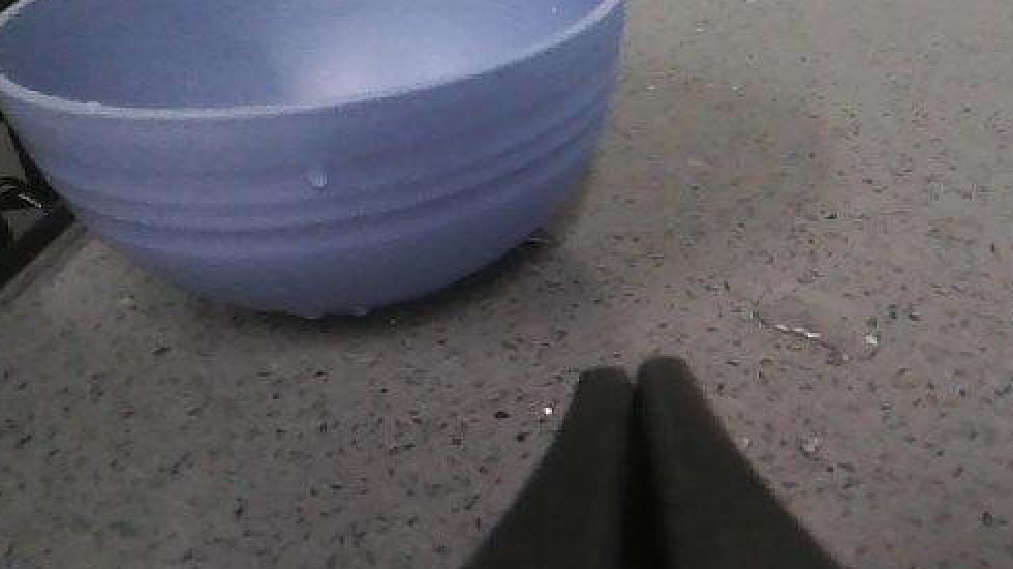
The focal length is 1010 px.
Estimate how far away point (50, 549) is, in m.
0.192
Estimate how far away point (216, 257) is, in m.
0.206
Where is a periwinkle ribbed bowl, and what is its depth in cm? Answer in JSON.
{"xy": [315, 116], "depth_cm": 18.5}
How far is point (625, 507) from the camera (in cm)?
8.4
